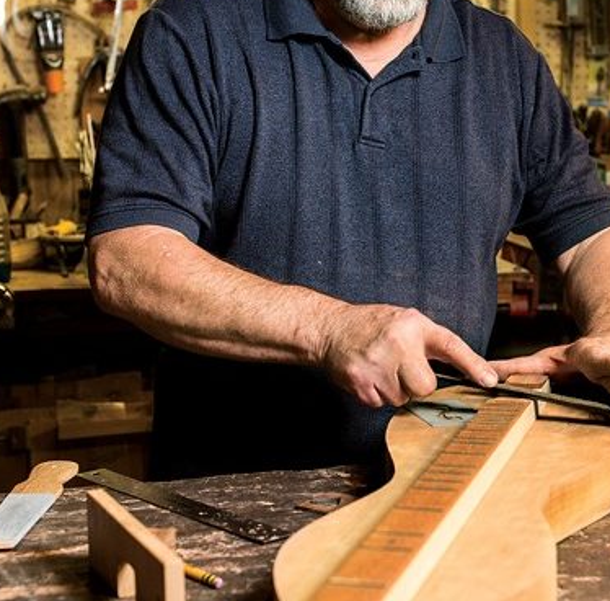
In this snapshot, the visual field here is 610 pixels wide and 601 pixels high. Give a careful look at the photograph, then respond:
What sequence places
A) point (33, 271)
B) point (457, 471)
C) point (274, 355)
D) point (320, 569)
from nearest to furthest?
point (320, 569) → point (457, 471) → point (274, 355) → point (33, 271)

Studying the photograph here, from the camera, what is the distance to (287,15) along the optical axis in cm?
198

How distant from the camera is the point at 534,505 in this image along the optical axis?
133cm

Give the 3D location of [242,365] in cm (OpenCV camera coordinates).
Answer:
(-10, 10, 202)

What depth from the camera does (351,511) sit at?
1310 millimetres

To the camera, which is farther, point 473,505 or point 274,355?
point 274,355

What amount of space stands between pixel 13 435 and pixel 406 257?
1780mm

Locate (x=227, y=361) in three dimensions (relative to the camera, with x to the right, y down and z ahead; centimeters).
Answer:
(-12, 9, 203)

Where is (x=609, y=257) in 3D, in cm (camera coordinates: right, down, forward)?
(49, -7, 207)

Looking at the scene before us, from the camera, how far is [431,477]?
137 cm

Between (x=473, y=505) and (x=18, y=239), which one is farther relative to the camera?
(x=18, y=239)

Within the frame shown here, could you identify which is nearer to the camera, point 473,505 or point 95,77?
point 473,505

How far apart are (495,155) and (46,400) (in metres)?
1.86

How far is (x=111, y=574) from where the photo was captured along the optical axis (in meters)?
1.30

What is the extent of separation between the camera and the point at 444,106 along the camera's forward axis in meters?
2.05

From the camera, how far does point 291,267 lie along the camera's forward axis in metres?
1.95

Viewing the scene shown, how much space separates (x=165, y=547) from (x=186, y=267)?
606mm

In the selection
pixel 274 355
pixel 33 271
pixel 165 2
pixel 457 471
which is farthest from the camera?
pixel 33 271

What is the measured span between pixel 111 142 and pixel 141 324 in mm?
289

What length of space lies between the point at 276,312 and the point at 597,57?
2.83 meters

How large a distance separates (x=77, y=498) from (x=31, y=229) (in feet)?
7.98

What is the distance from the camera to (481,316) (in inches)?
82.4

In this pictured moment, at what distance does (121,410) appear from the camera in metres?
3.48
